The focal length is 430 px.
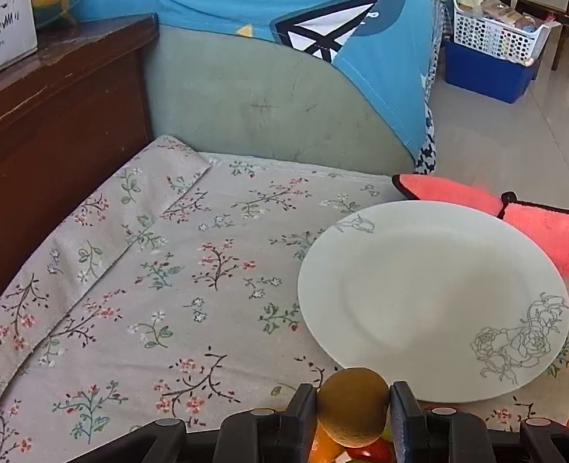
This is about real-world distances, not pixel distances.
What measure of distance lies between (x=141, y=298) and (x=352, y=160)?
0.890 ft

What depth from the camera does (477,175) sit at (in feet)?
3.711

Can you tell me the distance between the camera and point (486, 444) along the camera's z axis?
7.7cm

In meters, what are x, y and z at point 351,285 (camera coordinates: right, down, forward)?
(0.050, 0.040, 0.323)

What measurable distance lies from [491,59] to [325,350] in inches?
67.17

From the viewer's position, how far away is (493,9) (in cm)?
142.2

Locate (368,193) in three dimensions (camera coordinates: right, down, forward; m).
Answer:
(0.086, -0.040, 0.442)

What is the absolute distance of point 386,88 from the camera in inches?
16.43

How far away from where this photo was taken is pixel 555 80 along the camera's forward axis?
2.016 meters

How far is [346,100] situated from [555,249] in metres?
0.254

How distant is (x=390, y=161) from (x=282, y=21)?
19.2cm

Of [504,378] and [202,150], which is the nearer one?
[504,378]

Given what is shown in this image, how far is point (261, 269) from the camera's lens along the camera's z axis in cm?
35.3

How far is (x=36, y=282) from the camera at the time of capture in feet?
0.994

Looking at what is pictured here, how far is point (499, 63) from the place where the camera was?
1537mm

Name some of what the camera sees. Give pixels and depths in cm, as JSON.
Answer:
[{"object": "brown kiwi", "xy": [355, 403], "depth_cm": 13.5}, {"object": "white plate", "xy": [432, 295], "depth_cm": 31.0}, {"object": "wooden cabinet", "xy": [8, 143], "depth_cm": 28.9}, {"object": "blue cover", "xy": [299, 33], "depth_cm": 40.9}]

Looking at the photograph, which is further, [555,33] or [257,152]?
[555,33]

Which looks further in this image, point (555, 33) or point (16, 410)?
point (555, 33)
